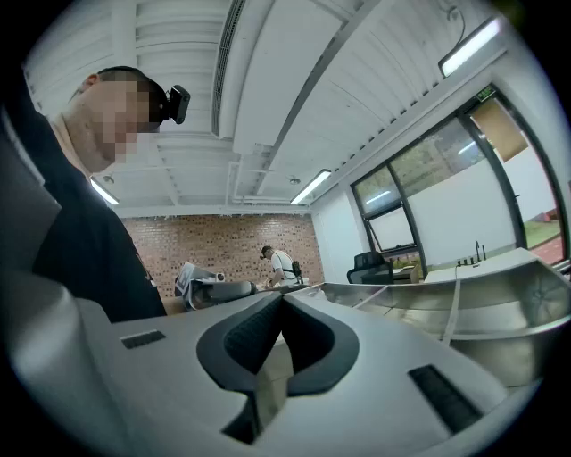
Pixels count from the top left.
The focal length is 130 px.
measured depth of the spot at pixel <285, 131> (metres) = 1.5
which farther the spot at pixel <281, 139> vs the spot at pixel <246, 236> = spot at pixel <246, 236>
depth to the spot at pixel <185, 140> (metres) = 1.3
depth at the spot at pixel <270, 155> (metres) = 1.9
the spot at pixel <366, 185> observed depth (metres) = 2.4
measured depth of the spot at pixel <320, 195> (metres) = 3.2
estimated 3D distance, the spot at pixel <281, 139> to the spot at pixel <185, 140> (metres) = 1.3
the spot at pixel <270, 155> to the spot at pixel <285, 131> dist (metres) = 0.5
